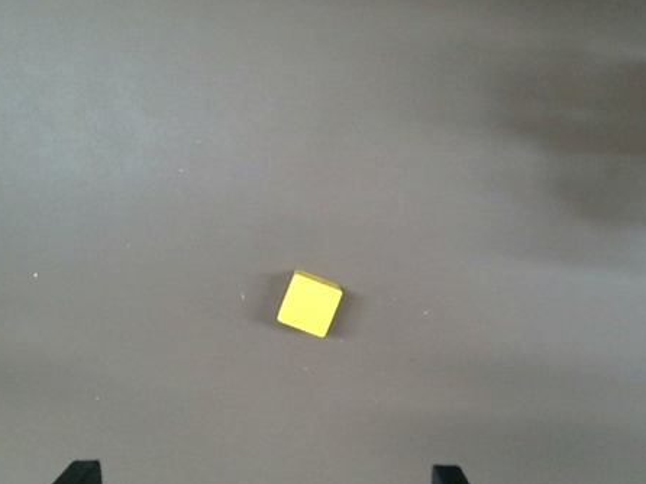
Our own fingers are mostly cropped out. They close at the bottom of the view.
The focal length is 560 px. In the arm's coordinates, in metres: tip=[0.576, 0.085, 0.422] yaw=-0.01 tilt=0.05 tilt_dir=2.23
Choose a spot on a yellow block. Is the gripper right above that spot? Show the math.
Yellow block: pixel (313, 297)
Going straight down, the gripper lands at: (306, 306)
Error right in the picture ~ 0.007 m
Error up in the picture ~ 0.008 m
Picture right, in the arm's axes = (cos(yaw), sin(yaw)) = (cos(-0.01), sin(-0.01)) = (1.000, -0.010)
Picture up, in the arm's axes = (-sin(yaw), cos(yaw)) = (0.010, 1.000)
Move = error right * picture right + error up * picture up = 0.007 * (1.000, -0.010) + 0.008 * (0.010, 1.000) = (0.007, 0.008) m
Goal = tip + move = (0.576, 0.085) + (0.007, 0.008) = (0.583, 0.093) m
Distance to move = sqrt(0.007**2 + 0.008**2) = 0.011 m
Lined up (within 0.02 m)? 0.011 < 0.02, so yes
